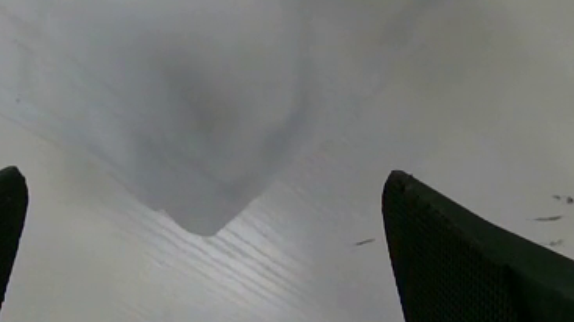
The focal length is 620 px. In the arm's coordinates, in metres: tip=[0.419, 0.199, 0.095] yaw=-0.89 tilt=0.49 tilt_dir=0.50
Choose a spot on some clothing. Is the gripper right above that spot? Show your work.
Clothing: pixel (205, 210)
Going straight down, the gripper lands at: (191, 75)
Offset right in the picture ≈ 0.005 m
Offset up in the picture ≈ -0.058 m
Picture right, in the arm's axes = (cos(yaw), sin(yaw)) = (cos(-0.89), sin(-0.89)) = (0.629, -0.777)
Picture up, in the arm's axes = (-sin(yaw), cos(yaw)) = (0.777, 0.629)
Move = offset right · picture right + offset up · picture up = 0.005 · (0.629, -0.777) + (-0.058) · (0.777, 0.629) = (-0.042, -0.040) m
New position = tip + move = (0.419, 0.199) + (-0.042, -0.040) = (0.377, 0.159) m
Distance to move = √((-0.042)² + (-0.040)²) = 0.058 m
Lined up (within 0.02 m)? 0.058 ≥ 0.02, so no
